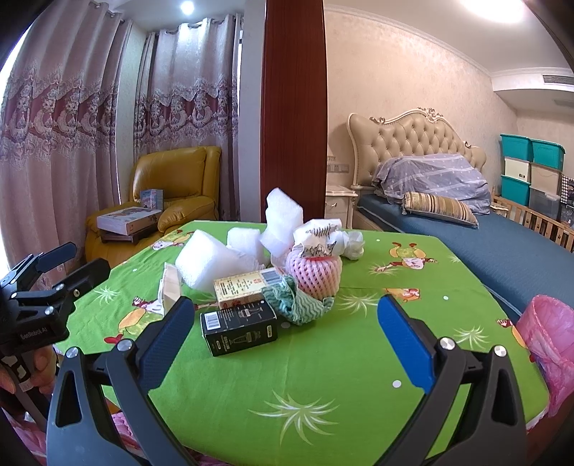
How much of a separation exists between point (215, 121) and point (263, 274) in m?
1.888

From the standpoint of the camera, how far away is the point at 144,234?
1.165 metres

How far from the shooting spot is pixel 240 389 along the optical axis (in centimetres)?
18.3

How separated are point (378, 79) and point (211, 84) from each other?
1678 millimetres

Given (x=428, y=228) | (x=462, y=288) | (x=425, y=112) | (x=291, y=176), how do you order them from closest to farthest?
1. (x=462, y=288)
2. (x=291, y=176)
3. (x=428, y=228)
4. (x=425, y=112)

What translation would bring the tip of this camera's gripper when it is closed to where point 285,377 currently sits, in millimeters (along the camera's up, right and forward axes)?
(-113, -2, 71)

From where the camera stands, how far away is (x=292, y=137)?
834mm

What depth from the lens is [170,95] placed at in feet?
5.241

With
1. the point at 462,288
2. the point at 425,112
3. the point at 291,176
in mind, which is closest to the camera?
the point at 462,288

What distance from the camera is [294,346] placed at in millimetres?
243

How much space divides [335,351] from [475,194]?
2134mm

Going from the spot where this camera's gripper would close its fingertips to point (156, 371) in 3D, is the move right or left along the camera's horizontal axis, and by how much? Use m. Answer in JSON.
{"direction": "left", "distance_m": 0.052}

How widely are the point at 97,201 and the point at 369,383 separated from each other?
2.040 m

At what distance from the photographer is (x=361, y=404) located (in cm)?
16.1

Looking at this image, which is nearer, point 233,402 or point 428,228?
point 233,402

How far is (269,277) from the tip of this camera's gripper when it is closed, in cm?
17.2

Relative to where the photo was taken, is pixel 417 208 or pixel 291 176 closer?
pixel 291 176

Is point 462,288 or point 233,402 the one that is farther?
point 462,288

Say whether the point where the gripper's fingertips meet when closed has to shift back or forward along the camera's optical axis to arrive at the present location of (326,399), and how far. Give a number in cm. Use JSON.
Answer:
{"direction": "forward", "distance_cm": 4.3}

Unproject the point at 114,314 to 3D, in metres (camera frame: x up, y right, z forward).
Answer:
(-0.129, -0.282, 0.265)

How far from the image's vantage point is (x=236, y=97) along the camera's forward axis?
1.586m

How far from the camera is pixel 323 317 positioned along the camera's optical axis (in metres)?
0.292

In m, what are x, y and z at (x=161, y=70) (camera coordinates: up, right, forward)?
(1.653, -1.247, 1.466)

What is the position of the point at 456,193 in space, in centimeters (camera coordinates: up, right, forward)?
(37.7, 147.1, 148.2)

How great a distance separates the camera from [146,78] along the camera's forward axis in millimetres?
1457

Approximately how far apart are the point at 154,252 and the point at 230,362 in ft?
1.294

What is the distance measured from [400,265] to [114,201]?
2.009 metres
